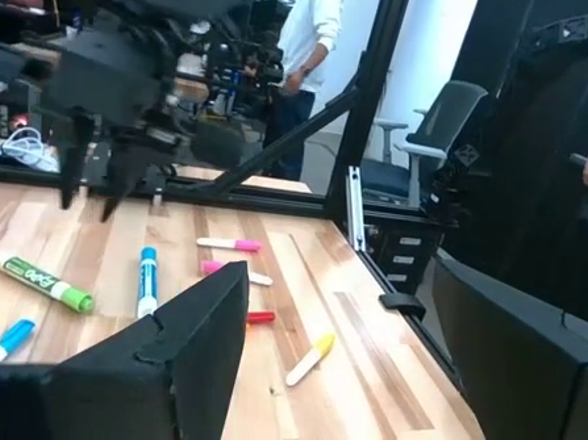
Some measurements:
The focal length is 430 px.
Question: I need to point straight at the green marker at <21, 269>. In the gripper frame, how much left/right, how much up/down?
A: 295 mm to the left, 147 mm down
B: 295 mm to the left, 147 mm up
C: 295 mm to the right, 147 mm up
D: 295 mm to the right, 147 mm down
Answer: A

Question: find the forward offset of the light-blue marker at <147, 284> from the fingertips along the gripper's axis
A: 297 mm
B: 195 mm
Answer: A

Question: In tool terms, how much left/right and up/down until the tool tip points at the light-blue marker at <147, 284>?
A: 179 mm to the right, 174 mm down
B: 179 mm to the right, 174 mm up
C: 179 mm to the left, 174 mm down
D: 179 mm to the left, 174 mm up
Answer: C

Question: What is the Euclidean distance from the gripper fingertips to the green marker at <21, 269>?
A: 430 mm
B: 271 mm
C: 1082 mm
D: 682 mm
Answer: A

